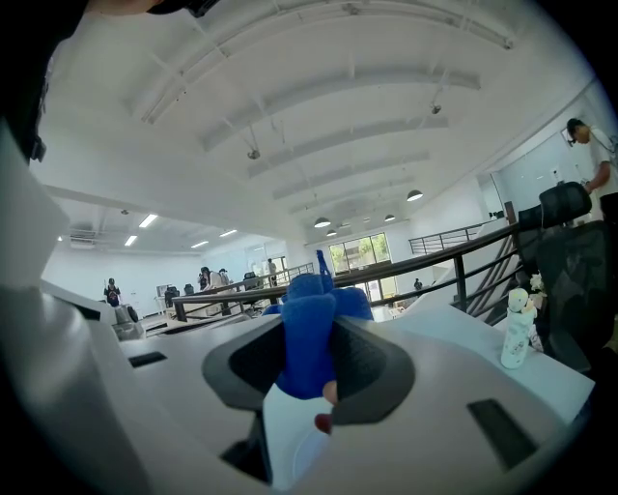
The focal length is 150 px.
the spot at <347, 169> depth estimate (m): 4.32
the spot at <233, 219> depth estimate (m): 2.94
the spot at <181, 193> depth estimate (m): 1.76
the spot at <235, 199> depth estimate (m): 3.12
